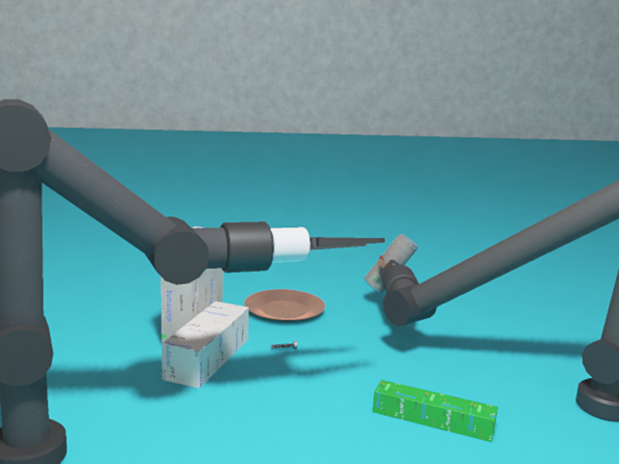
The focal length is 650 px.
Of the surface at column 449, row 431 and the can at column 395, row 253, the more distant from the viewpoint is the can at column 395, row 253.
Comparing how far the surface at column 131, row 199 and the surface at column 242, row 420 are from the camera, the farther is the surface at column 242, row 420.
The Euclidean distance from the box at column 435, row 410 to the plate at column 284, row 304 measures 526 millimeters.
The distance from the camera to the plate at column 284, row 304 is 1465 millimeters.
